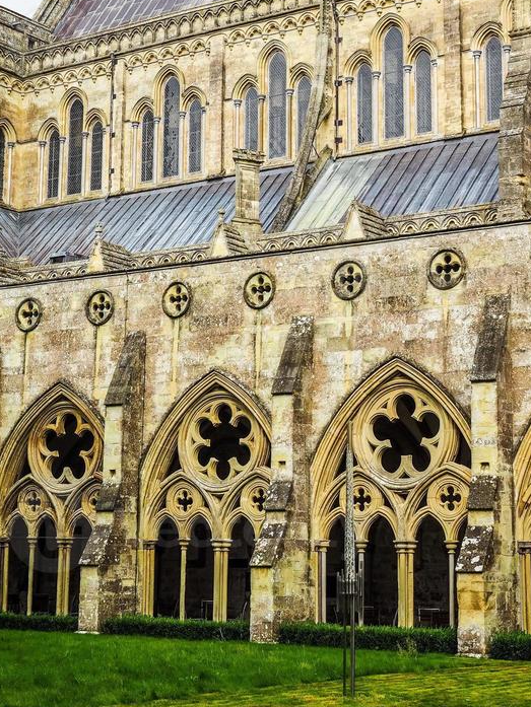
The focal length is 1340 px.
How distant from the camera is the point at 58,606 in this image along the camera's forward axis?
29.1 meters

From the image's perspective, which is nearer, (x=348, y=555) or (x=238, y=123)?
(x=348, y=555)

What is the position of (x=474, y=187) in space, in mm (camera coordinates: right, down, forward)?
(4912, -3909, 31217)

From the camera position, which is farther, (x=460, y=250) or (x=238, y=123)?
(x=238, y=123)

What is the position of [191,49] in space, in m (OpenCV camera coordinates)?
(-2.24, -9.19, 40.06)

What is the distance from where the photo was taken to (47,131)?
43578 mm

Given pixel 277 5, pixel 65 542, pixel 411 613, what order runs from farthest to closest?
1. pixel 277 5
2. pixel 65 542
3. pixel 411 613

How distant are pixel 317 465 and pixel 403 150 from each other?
12.5 meters

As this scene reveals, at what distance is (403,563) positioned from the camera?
2465cm

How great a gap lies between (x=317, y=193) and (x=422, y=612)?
11.3m

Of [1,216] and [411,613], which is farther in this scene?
[1,216]

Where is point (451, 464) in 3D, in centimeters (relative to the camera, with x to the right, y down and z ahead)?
(336, 200, 2422)

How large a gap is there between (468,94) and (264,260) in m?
10.5

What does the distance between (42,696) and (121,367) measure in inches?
521

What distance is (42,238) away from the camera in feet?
133

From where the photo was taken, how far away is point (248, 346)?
27.1 metres

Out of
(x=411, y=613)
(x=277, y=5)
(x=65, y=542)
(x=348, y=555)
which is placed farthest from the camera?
(x=277, y=5)

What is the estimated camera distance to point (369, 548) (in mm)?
31021

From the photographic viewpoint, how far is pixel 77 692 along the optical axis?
15.8 meters

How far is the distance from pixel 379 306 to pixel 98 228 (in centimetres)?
922

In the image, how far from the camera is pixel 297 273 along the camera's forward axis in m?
26.6

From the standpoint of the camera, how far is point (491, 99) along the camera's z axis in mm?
34511

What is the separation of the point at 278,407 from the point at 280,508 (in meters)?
1.97
